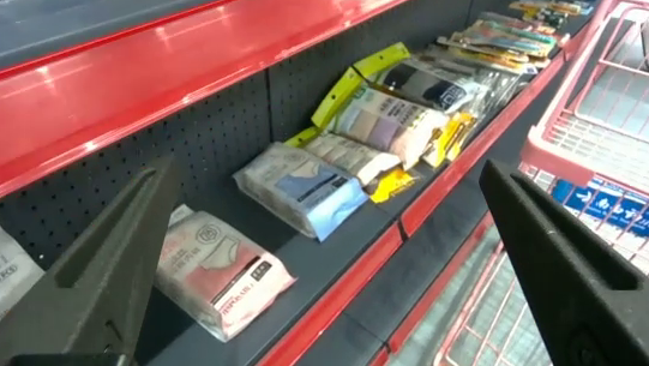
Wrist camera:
Where along the depth axis is the surface at column 301, row 156, counting from the camera in cm?
About 68.8 cm

What's the distance from my viewpoint to the surface at column 421, row 349 in cm?
About 97.6 cm

Distance of the surface at column 76, row 347 from the lens in cm?
About 6.7 cm

Work out how far the surface at column 318, row 167 is from the camera's viewpoint. Answer in cm.
About 66.4 cm

Is the surface at column 294, row 189 nearer than 100 cm to the camera or not?
Yes

For the log: distance between the surface at column 283, row 365 and the surface at column 318, row 167 in cm?
About 31.2 cm

